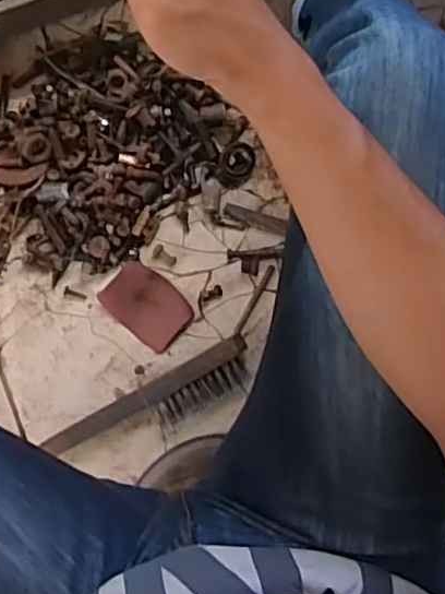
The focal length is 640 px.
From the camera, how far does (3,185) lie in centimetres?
73.1

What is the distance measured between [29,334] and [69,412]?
0.10m

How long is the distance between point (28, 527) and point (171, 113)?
495mm

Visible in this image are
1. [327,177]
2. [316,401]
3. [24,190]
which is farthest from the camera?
[24,190]

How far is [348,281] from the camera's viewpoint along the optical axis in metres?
0.34

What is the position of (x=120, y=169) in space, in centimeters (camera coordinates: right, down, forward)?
(-12.0, -15.0, 73.8)

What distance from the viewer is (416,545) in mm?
452

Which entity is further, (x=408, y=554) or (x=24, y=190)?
(x=24, y=190)

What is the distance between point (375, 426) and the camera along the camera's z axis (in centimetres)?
40.6

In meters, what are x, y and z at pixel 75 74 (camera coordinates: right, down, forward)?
(-0.182, -0.275, 0.761)

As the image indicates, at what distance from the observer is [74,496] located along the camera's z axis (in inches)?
19.36

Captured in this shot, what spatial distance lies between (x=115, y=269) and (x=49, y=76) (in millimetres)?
256

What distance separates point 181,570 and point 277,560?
0.199 feet

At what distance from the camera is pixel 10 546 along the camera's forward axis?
419 mm

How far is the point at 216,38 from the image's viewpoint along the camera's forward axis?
27.9cm

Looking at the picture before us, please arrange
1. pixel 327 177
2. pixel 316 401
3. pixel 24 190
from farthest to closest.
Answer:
1. pixel 24 190
2. pixel 316 401
3. pixel 327 177

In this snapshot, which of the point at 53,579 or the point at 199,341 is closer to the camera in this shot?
the point at 53,579

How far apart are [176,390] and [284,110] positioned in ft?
1.52

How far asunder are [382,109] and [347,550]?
0.28m

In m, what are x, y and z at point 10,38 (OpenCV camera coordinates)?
(-0.268, -0.325, 0.764)

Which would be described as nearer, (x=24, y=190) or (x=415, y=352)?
(x=415, y=352)

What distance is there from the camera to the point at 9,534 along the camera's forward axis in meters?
0.42

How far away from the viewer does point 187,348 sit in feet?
2.47
